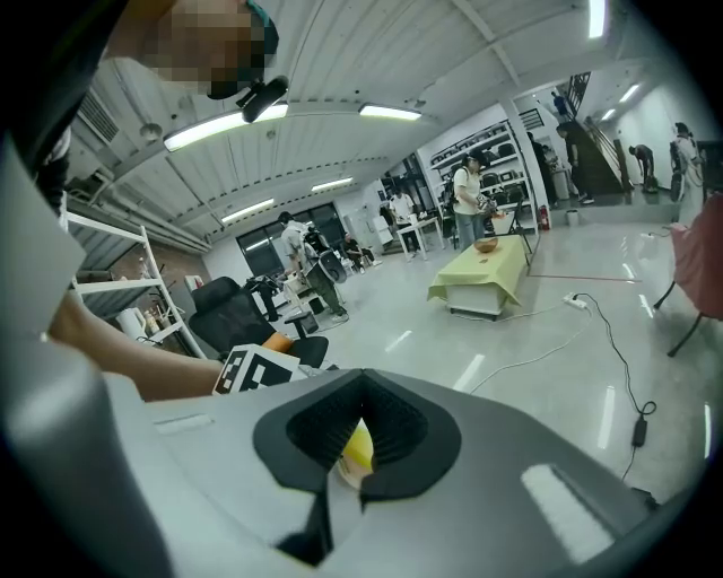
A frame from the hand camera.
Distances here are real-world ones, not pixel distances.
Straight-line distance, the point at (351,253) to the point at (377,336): 3.4 metres.
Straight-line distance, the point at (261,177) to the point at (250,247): 2.0 metres.
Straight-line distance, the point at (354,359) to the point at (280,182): 3.7 metres.
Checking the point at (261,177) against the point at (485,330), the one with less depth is the point at (485,330).
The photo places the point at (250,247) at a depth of 4.0 metres.
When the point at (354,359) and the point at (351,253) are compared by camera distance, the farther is the point at (351,253).
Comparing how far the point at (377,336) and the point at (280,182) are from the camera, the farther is the point at (280,182).
